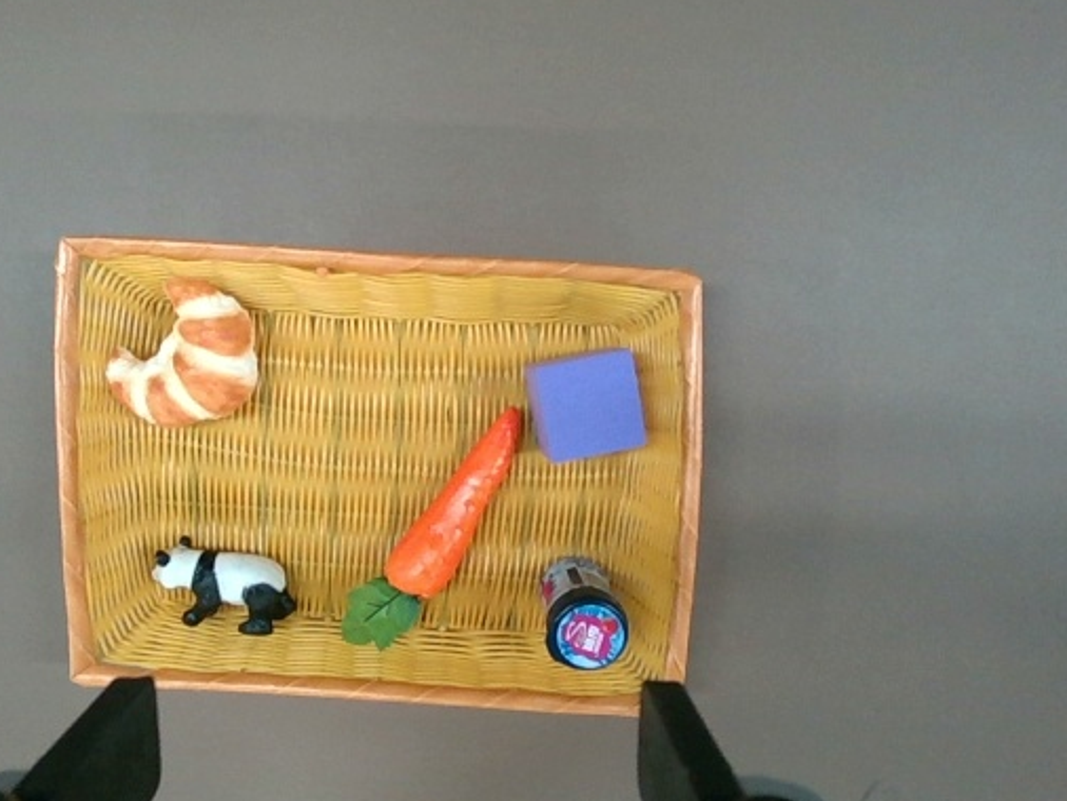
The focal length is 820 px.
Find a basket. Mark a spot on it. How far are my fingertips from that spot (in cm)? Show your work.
Where the fingertips would meet: pixel (398, 729), depth ~ 16.4 cm
Basket: pixel (393, 357), depth ~ 55.9 cm
Ahead = object depth - fingertip depth = 55.9 - 16.4 = 39.5 cm
Right of the fingertips ~ -2.8 cm
Down from the fingertips ~ -10.5 cm
Distance = sqrt(ahead**2 + right**2 + down**2) = sqrt(39.5**2 + (-2.8)**2 + (-10.5)**2) = 41.0 cm
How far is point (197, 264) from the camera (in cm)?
50.4
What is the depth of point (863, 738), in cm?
59.5
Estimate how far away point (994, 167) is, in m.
0.550
